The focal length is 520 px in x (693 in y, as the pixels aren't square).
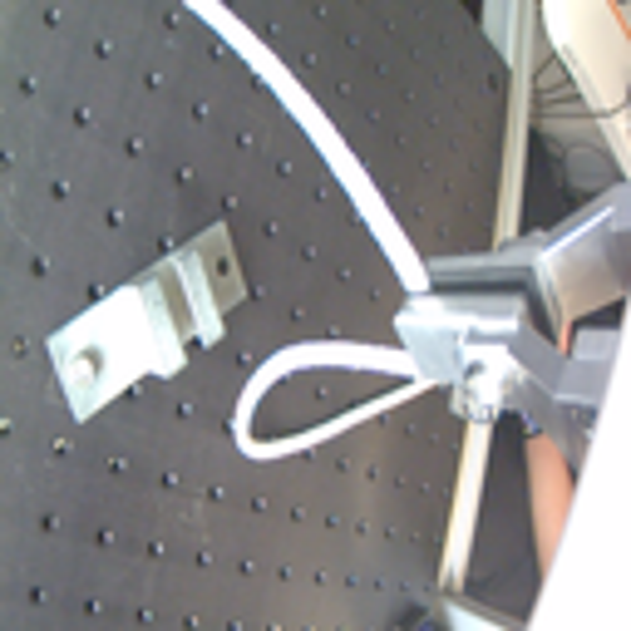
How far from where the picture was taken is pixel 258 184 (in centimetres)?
24.6

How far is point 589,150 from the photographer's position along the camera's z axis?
5.505 feet

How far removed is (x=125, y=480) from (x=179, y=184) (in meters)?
0.099

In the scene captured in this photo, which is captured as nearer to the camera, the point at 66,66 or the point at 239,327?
the point at 66,66

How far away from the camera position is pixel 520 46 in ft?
1.412

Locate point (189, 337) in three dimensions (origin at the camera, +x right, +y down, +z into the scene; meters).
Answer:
(-0.053, 0.008, 0.221)

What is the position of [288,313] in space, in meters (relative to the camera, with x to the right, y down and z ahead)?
(-0.011, 0.000, 0.258)

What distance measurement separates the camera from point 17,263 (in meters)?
0.179

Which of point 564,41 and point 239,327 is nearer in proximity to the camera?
point 239,327

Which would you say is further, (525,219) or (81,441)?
(525,219)

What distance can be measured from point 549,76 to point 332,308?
4.484 ft

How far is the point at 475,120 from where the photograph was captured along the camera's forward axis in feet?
1.174

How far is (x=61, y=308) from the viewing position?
0.190 meters

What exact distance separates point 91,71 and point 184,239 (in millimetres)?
69

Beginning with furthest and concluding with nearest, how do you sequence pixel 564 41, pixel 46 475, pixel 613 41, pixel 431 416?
1. pixel 613 41
2. pixel 564 41
3. pixel 431 416
4. pixel 46 475

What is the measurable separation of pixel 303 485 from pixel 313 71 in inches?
6.48

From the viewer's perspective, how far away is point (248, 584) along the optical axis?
0.246 m

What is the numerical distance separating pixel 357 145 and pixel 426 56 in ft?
0.281

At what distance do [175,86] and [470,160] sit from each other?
8.73 inches

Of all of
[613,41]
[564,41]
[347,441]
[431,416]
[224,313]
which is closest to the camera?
[224,313]

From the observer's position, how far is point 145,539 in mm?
212

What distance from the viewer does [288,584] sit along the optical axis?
0.260 meters

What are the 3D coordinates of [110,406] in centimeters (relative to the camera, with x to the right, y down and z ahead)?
(-8.3, 2.9, 20.3)
